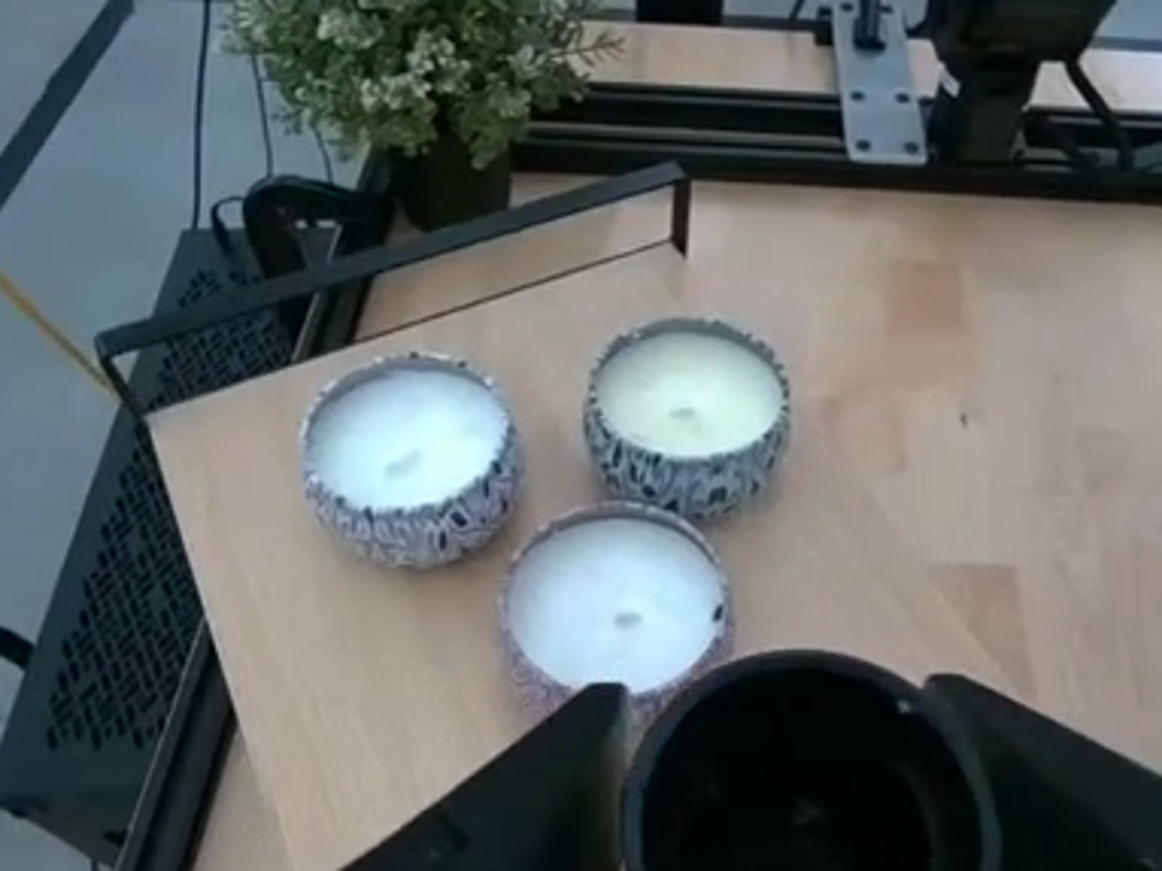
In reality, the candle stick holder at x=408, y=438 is 58mm wide.
